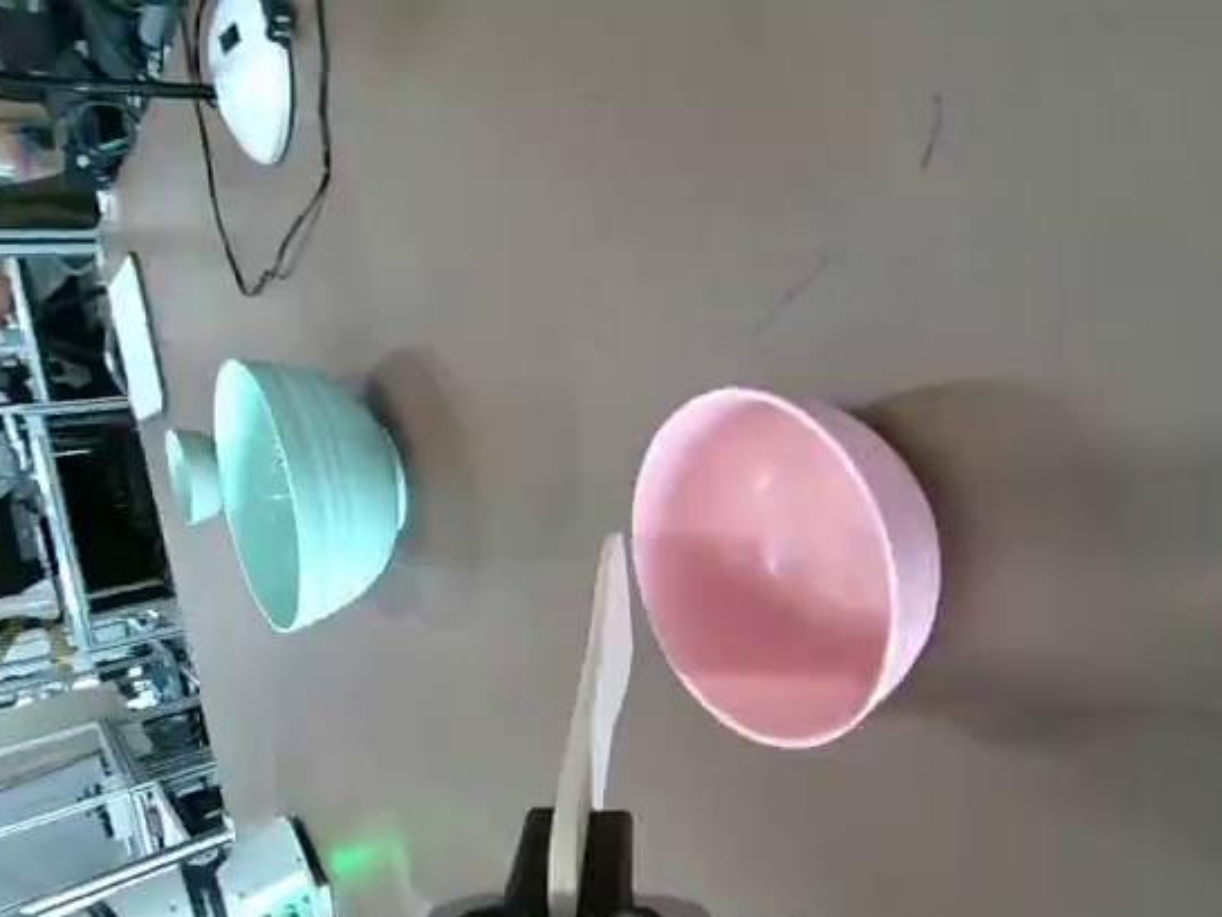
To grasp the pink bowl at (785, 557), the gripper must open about 4.6 in.
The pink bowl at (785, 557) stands 2.3 in high.
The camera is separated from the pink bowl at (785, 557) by 12.8 in.
